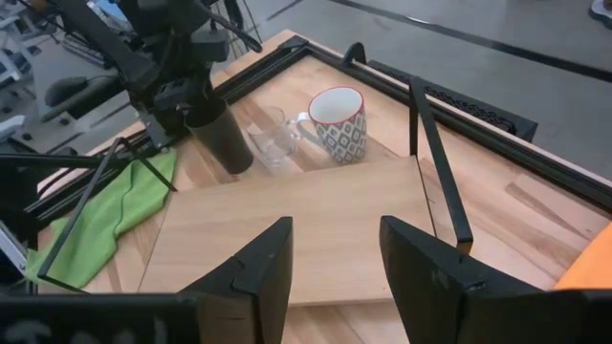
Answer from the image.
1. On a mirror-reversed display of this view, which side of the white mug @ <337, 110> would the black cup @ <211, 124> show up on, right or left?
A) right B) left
A)
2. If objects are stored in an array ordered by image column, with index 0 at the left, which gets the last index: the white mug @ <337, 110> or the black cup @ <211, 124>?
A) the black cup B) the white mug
B)
